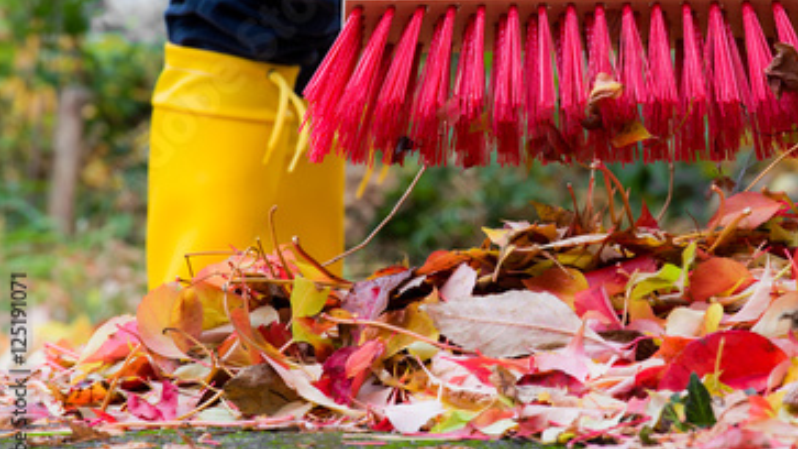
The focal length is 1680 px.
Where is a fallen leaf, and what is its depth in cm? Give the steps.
Location: (511, 324)
Edge pixels: (425, 311), (607, 344)
Span in the image = √((607 - 425)² + (344 - 311)²) = 185 px
True span ≈ 12.9 cm
Depth = focal length · true span / span in the image = 1680 · 12.9 / 185 = 117.1 cm
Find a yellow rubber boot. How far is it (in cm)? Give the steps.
Location: (231, 166)
Edge pixels: (196, 49), (251, 243)
Span in the image = √((251 - 196)² + (243 - 49)²) = 202 px
True span ≈ 18.3 cm
Depth = focal length · true span / span in the image = 1680 · 18.3 / 202 = 152.2 cm
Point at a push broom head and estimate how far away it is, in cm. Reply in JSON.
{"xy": [610, 67], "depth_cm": 130.2}
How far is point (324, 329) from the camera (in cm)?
120.0
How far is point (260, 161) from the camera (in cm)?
155.1
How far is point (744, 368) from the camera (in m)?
1.081
